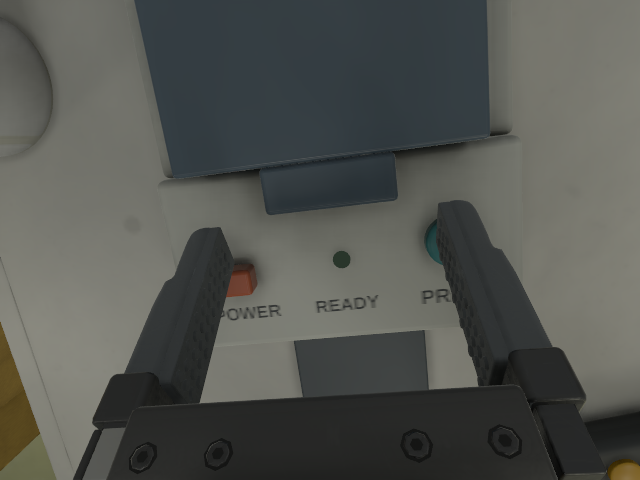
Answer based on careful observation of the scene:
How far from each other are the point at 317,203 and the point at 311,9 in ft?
0.211

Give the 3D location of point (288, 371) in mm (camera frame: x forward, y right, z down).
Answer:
(292, -23, 98)

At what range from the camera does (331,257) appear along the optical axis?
0.179 metres

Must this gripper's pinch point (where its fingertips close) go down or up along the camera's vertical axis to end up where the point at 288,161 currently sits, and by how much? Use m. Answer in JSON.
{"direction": "up", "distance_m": 0.026}

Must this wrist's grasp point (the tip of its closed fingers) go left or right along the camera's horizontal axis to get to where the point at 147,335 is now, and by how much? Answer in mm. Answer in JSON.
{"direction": "left", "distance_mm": 46}

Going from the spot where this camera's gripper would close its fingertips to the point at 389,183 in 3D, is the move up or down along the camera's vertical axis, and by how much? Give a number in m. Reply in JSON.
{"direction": "up", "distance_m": 0.018}

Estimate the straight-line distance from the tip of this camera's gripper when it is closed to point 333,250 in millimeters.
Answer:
48

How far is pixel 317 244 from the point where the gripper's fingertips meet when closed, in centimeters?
4.8

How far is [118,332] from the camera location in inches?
11.62

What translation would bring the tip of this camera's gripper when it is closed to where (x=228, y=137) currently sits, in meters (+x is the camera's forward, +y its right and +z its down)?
(0.012, -0.036, -0.035)

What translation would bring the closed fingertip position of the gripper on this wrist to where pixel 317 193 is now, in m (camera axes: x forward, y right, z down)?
(0.014, -0.004, -0.015)

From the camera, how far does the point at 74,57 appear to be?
0.248 meters

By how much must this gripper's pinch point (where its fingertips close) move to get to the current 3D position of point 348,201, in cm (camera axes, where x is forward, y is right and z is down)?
(1.4, 0.7, -1.2)

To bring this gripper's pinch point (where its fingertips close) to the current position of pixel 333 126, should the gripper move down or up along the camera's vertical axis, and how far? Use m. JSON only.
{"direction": "up", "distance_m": 0.038}

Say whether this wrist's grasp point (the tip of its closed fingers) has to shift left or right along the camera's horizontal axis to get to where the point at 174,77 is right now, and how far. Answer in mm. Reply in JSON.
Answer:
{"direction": "left", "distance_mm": 54}

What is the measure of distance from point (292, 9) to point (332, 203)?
0.066m

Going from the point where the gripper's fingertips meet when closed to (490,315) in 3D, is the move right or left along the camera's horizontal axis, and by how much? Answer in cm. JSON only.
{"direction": "right", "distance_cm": 3.5}

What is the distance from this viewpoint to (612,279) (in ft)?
0.843

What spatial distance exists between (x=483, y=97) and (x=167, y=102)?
11.0cm

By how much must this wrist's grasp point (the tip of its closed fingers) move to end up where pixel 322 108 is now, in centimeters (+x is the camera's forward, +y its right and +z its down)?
(0.7, -0.2, -4.4)
